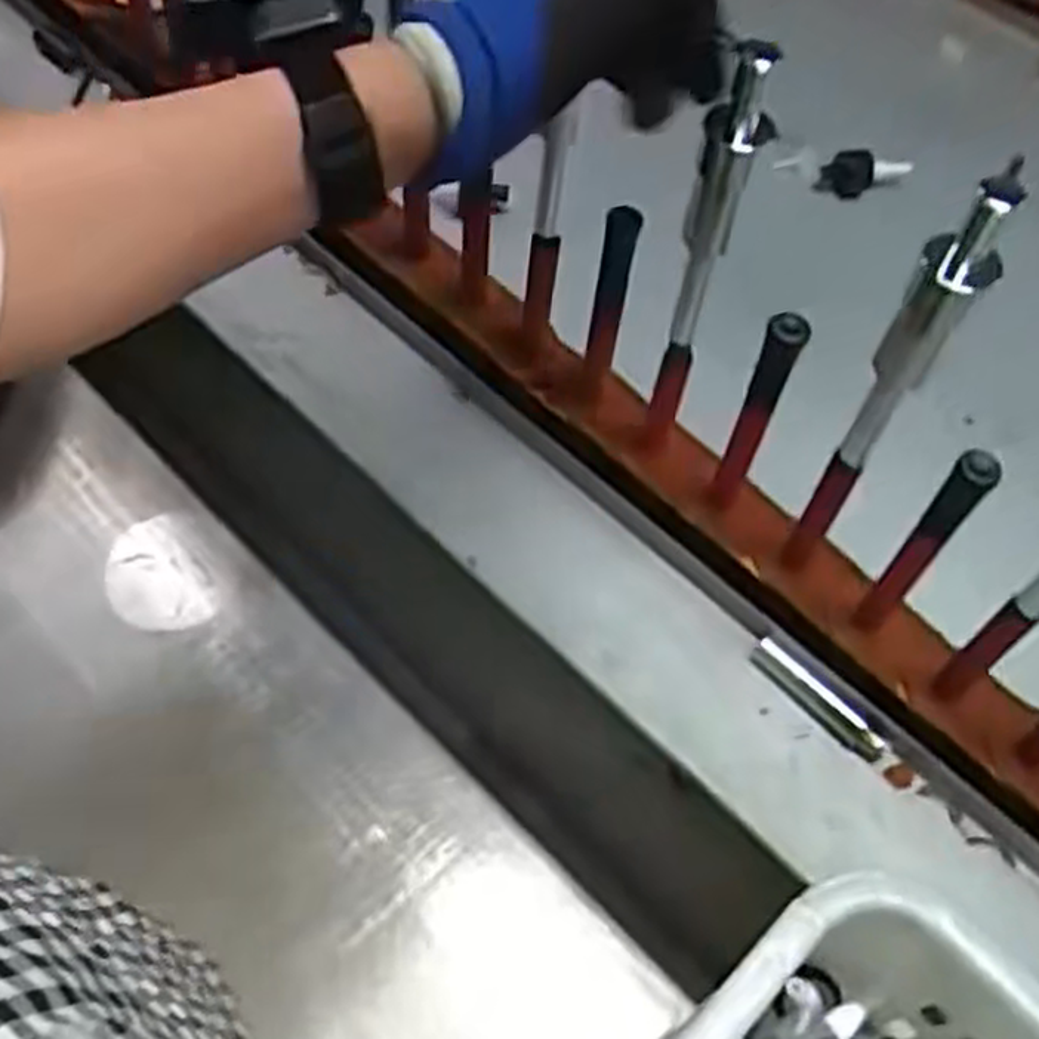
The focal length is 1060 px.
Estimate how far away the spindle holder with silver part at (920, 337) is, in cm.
48.2
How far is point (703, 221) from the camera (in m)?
0.50
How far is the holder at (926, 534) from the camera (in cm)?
51.1
